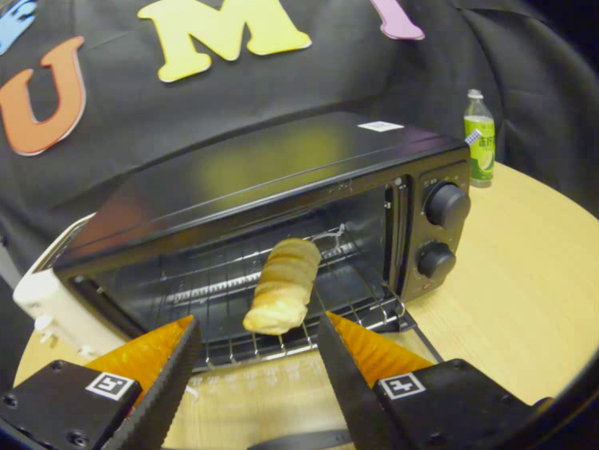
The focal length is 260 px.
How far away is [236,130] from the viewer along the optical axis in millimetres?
466

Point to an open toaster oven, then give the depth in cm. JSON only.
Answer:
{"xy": [256, 200], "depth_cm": 12.9}

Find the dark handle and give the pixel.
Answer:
(295,444)

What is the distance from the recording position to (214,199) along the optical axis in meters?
0.145

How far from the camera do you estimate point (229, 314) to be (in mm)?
230

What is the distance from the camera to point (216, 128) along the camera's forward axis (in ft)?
1.486

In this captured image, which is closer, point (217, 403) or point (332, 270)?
point (217, 403)

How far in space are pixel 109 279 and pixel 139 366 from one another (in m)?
0.138

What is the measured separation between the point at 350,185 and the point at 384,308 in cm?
13.9

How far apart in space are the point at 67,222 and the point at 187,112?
1.343ft

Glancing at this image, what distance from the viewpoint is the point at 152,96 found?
0.386 meters

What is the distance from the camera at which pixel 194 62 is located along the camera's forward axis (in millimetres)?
384

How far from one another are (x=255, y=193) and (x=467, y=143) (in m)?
0.158

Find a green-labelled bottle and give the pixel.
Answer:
(479, 140)

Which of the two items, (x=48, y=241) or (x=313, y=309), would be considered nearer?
(x=313, y=309)

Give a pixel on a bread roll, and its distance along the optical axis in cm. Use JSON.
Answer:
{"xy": [284, 286], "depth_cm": 18.0}

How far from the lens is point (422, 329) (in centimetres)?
21.1

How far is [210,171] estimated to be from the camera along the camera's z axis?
207mm

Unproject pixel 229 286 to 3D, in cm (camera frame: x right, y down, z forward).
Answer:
(-7.4, 7.6, 26.3)

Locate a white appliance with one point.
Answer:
(52,311)

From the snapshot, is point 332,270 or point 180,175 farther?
point 332,270

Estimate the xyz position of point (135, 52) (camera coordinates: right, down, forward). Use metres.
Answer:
(-0.325, -0.421, 0.325)
